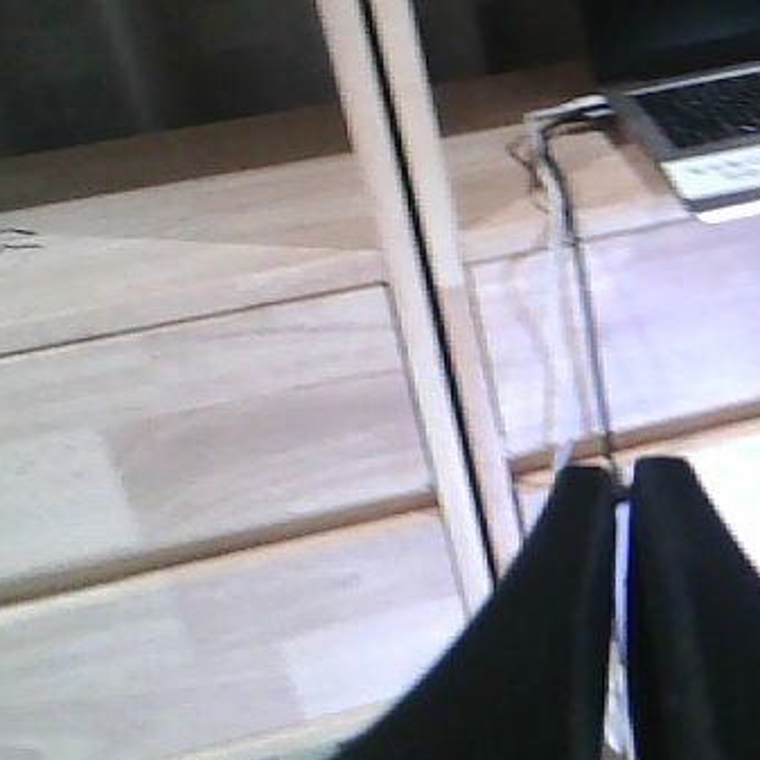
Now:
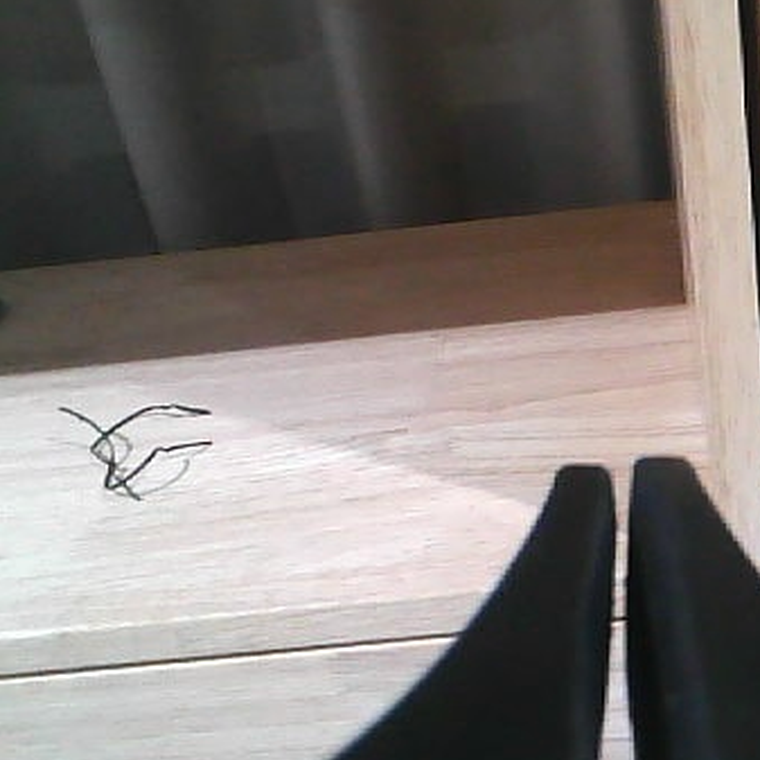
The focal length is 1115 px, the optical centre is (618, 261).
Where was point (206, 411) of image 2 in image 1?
[35, 232]
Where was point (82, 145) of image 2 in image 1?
out of view
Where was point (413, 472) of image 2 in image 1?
[186, 242]
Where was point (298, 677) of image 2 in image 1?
[120, 353]
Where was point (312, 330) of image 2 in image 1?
[105, 190]
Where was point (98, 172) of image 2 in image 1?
out of view
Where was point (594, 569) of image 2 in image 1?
on the gripper
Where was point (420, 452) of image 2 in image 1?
[190, 233]
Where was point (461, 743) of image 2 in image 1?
on the gripper
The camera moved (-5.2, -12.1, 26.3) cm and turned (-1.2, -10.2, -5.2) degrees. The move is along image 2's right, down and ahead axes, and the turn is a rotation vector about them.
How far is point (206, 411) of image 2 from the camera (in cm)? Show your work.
In image 1: (35, 232)
Lens distortion: small
Corrected for the turn = (35, 232) rotated by (1.2, 10.2, 5.2) degrees = (273, 171)
Disparity in y = 171 - 411 = -240 px
Pixels from centre = 171 - 261 = -90 px
Depth = (focal length * move down - pixels from centre * move ahead) / disparity = (1115 * (-12.1) - (-90) * 26.3) / (-240) = (-13491.5 - (-2367)) / (-240) = -11124.5 / (-240) = 46.4 cm
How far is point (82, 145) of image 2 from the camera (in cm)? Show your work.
In image 1: out of view, so can't triangulate
Depth by eye ~ 68.1 cm
